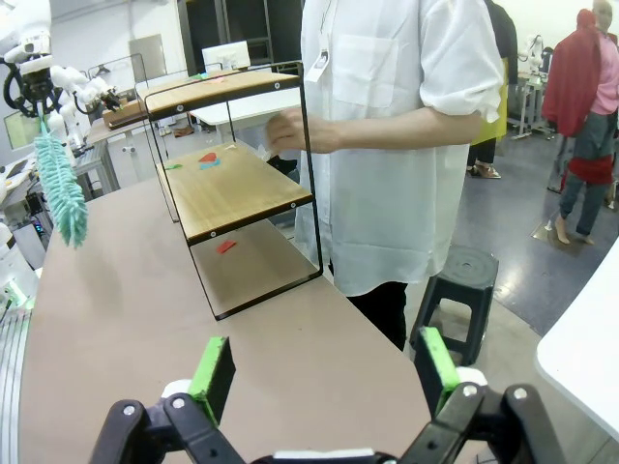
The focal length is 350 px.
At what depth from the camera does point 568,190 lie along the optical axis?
67.69 inches

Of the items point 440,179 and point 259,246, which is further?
point 259,246

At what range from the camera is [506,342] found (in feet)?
4.384

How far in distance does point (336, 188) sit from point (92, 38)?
6.480m

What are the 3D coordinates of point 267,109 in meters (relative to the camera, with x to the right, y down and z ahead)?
(-0.242, -0.747, 1.878)

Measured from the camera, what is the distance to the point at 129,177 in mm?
3248

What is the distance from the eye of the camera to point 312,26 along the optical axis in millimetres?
633

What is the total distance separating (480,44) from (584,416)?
1394 millimetres

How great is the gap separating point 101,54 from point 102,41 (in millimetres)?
258

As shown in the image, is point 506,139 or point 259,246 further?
point 506,139

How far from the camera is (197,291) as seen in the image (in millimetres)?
616

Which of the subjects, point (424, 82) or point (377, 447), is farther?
point (424, 82)

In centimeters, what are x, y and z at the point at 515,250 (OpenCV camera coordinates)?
(124.6, 5.9, 185.9)

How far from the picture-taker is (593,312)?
0.452 metres

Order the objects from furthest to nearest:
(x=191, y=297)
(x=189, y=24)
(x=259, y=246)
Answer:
(x=189, y=24)
(x=259, y=246)
(x=191, y=297)

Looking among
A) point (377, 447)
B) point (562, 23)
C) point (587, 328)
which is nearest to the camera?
point (377, 447)

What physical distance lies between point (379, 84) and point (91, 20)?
6563 mm

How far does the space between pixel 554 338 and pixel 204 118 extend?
199.3cm

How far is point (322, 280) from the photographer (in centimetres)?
61.5

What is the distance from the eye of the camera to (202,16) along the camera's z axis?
5.640 meters

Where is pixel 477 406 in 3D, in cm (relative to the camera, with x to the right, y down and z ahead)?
(4.8, 4.7, 8.4)

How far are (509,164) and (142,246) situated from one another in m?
3.225

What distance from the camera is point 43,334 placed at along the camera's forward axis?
1.742 ft
